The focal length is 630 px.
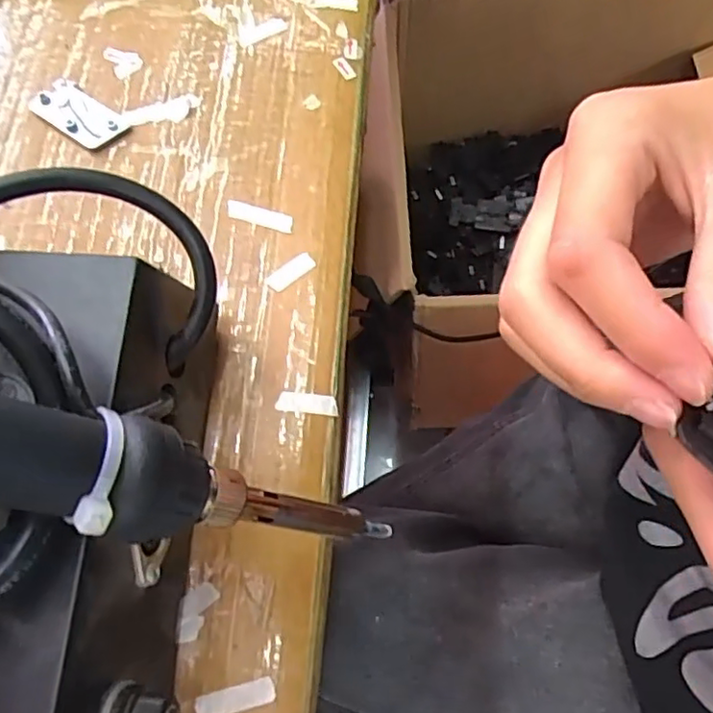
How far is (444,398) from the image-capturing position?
0.73 meters

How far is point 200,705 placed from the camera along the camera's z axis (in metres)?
0.16

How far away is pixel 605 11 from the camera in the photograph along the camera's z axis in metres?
0.82

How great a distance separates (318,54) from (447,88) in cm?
77.4

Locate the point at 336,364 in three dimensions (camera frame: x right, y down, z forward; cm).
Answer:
(-0.6, 0.3, 20.0)

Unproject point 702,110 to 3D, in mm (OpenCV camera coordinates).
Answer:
(87, -62, 158)

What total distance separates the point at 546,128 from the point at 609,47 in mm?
154

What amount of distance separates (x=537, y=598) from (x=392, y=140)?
1.798 ft

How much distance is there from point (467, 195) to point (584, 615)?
2.370 ft

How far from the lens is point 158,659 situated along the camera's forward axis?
158mm

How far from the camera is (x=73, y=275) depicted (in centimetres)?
15.0

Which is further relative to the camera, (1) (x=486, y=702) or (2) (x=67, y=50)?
(1) (x=486, y=702)

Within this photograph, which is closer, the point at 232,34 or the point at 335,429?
the point at 335,429

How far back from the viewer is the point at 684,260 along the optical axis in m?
0.20

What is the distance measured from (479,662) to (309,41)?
31.9 centimetres

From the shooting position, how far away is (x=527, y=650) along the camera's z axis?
1.125 ft

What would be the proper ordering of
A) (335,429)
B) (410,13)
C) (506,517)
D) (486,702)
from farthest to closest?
1. (410,13)
2. (506,517)
3. (486,702)
4. (335,429)

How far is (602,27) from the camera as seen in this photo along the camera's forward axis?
0.85 m

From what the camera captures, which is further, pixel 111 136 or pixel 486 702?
pixel 486 702

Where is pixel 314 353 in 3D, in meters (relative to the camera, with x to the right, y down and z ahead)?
(-0.013, -0.001, 0.200)

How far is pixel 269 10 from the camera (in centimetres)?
24.8

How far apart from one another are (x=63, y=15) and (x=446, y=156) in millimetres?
826

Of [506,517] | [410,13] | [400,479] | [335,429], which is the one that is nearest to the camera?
[335,429]
